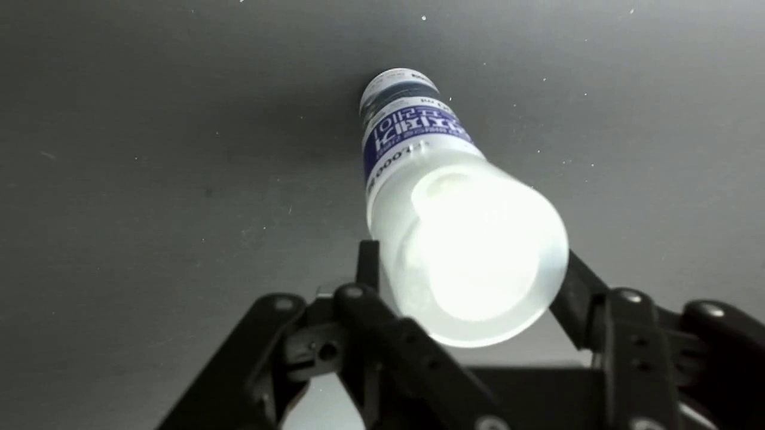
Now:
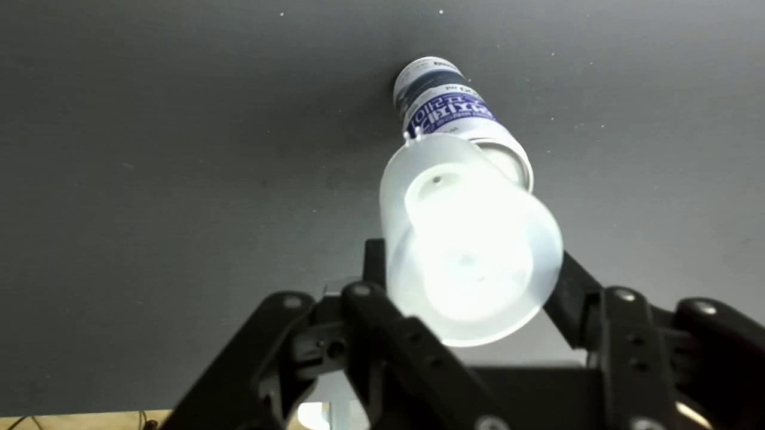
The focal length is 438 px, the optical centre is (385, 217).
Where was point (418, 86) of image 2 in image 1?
[390, 94]
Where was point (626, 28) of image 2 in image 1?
[622, 60]
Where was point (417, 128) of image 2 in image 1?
[380, 137]
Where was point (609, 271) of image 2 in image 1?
hidden
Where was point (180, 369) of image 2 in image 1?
[101, 391]
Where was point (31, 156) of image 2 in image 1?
out of view
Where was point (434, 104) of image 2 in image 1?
[405, 114]
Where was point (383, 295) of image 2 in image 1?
on the gripper
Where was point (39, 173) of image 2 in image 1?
out of view
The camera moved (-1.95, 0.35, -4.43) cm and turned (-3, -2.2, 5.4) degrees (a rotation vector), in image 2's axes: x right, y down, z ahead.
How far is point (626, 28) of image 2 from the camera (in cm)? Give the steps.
Match in image 1: (622, 60)
Lens distortion: small
Without the rotation = (622, 60) rotated by (3, 2.2, -5.4) degrees = (632, 6)
Parallax in y = 6 − 28 = -22 px
Pixels from centre = 6 − 217 = -211 px
Depth = (focal length × move down − pixels from centre × move ahead) ÷ parallax = (438 × 0.35 − (-211) × (-4.43)) ÷ (-22) = (153.3 − 934.73) ÷ (-22) = -781.43 ÷ (-22) = 35.5 cm
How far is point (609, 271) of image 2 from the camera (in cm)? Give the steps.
Match in image 1: hidden, so can't triangulate
Depth ≈ 51.0 cm
